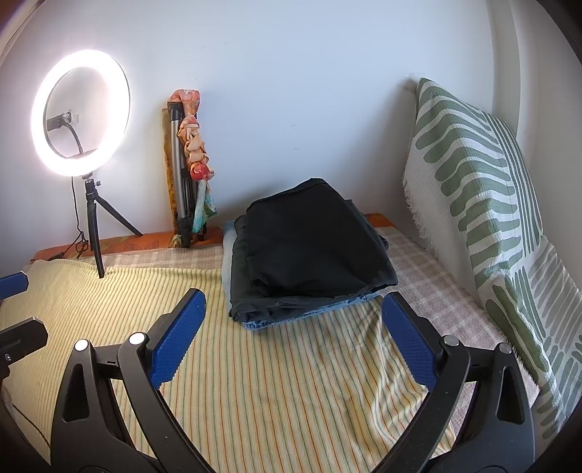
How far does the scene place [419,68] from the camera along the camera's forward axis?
41.6 centimetres

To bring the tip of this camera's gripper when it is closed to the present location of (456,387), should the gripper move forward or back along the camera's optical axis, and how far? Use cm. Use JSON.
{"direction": "back", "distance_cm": 9.0}

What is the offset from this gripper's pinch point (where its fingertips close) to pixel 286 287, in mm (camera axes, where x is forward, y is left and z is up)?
(122, 8, -27)

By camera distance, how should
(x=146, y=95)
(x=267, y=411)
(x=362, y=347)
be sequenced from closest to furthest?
1. (x=267, y=411)
2. (x=362, y=347)
3. (x=146, y=95)

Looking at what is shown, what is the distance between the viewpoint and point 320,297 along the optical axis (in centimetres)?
25.4

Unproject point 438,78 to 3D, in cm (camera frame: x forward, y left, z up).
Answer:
(43.7, -42.1, 43.9)

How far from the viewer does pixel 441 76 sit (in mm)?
434

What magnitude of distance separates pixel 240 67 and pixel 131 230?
445 mm

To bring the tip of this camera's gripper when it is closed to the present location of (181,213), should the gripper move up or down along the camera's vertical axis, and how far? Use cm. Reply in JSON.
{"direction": "up", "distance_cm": 7.1}

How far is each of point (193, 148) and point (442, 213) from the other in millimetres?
527

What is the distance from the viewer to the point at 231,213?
52.3 cm

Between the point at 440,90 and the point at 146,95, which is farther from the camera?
the point at 440,90

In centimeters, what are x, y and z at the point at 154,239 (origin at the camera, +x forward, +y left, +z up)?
(46.9, 32.8, -1.9)

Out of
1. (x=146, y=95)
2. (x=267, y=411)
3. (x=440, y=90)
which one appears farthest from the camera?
(x=440, y=90)

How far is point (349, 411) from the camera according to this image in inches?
7.13

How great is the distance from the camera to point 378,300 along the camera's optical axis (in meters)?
0.33

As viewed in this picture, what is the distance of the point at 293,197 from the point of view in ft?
1.37

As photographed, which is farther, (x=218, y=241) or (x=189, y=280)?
(x=218, y=241)

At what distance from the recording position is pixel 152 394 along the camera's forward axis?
0.04 metres

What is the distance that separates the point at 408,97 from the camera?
0.46 m

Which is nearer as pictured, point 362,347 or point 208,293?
point 362,347

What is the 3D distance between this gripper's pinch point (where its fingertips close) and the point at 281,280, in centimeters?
12.5

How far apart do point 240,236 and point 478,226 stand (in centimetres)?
46.8

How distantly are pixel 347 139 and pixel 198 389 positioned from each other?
55.2cm

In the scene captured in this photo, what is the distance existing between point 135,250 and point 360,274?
17.96 inches

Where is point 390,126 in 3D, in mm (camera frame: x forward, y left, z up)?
(498, -251, 269)

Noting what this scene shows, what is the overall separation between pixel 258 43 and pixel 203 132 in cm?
21.9
